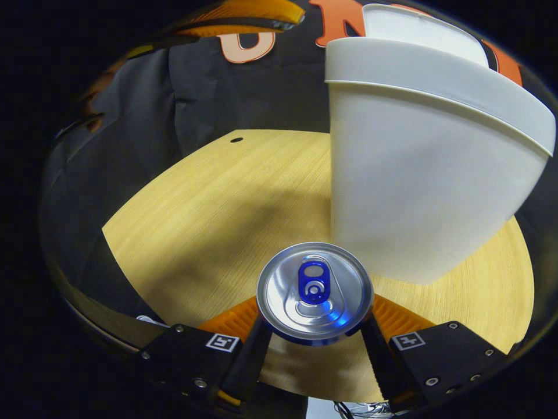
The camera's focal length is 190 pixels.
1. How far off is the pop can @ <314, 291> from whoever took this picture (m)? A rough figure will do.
0.10
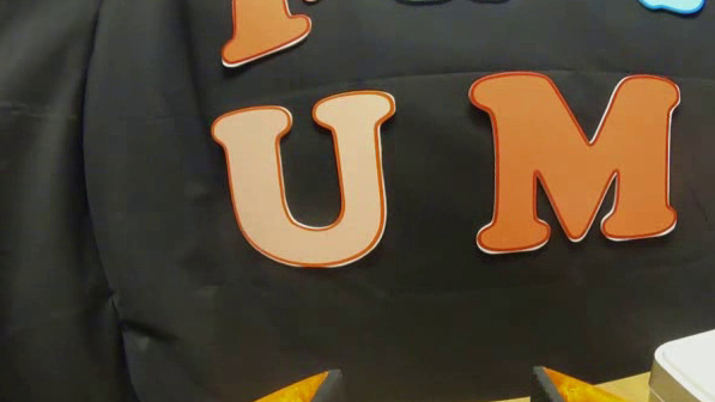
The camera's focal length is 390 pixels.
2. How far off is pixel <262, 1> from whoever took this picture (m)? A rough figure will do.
0.59
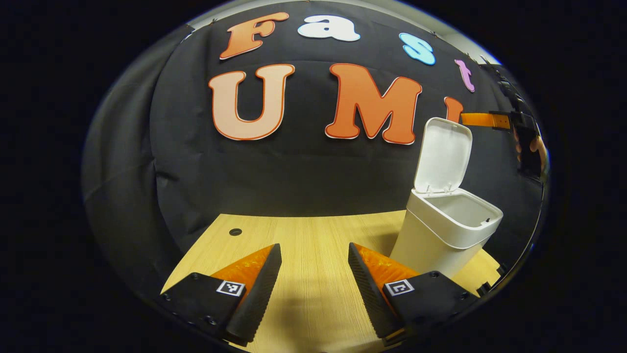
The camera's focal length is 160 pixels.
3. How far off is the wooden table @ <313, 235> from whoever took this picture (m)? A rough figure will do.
0.57
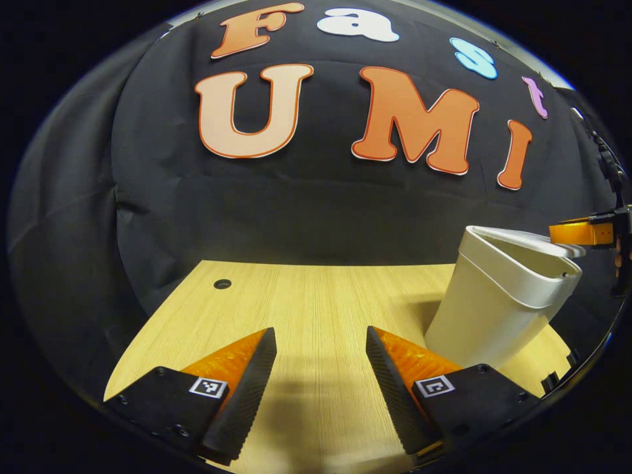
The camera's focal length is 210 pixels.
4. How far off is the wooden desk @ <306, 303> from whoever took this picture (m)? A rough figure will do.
0.54
